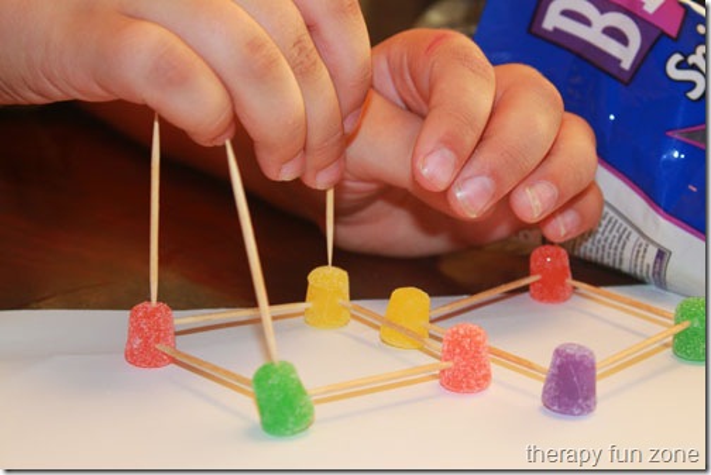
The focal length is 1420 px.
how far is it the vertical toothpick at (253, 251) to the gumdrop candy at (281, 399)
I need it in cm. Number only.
3.8
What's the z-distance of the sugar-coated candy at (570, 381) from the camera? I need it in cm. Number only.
38.3
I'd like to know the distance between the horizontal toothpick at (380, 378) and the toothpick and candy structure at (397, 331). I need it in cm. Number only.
3.7
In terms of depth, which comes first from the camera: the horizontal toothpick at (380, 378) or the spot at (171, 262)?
horizontal toothpick at (380, 378)
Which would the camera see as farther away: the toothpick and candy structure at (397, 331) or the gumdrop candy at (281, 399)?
toothpick and candy structure
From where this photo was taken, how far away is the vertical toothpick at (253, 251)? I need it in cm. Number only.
36.4
